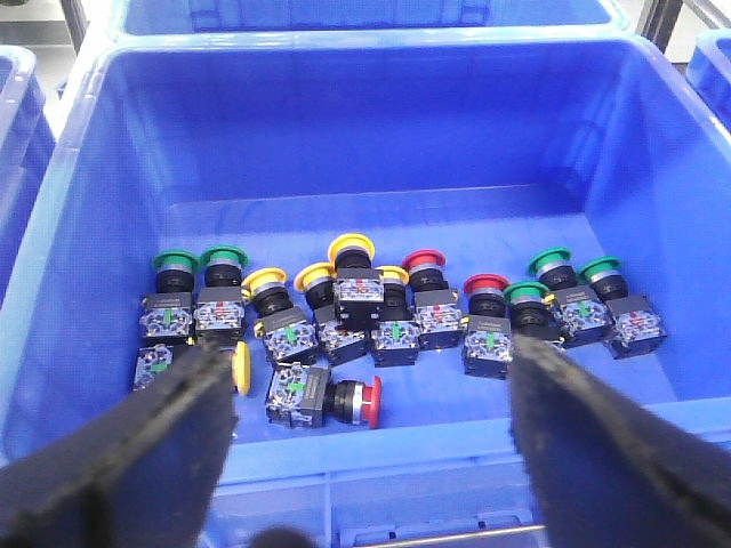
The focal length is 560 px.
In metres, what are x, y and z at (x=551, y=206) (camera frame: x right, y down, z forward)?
(0.181, -0.042, 0.549)

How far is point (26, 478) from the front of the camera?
0.218 ft

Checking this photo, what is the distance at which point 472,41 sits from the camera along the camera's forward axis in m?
0.434

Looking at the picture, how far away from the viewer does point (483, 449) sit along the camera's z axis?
234mm

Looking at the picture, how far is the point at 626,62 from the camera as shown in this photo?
0.452m

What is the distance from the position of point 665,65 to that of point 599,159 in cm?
10.4

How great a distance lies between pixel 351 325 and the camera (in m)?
0.411

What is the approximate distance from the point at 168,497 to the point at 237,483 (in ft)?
0.500

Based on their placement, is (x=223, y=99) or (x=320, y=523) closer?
(x=320, y=523)

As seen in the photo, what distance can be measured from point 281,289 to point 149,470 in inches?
14.22

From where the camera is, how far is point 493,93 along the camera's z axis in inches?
18.60

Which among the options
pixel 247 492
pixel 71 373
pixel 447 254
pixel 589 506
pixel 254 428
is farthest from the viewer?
pixel 447 254

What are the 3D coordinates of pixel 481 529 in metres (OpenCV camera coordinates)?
(0.071, 0.174, 0.350)

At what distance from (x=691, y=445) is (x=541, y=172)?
1.671ft

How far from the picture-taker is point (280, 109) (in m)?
0.459

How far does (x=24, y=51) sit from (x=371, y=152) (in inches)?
10.85

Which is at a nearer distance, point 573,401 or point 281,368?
point 573,401

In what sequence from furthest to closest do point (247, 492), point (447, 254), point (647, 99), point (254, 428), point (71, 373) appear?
point (447, 254) → point (647, 99) → point (254, 428) → point (71, 373) → point (247, 492)

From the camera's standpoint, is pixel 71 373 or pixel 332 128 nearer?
pixel 71 373

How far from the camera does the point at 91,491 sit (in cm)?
6.7

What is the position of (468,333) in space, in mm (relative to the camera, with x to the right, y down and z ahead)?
(77, 65, 423)

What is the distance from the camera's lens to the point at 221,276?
44.1 cm

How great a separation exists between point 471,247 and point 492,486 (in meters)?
0.246
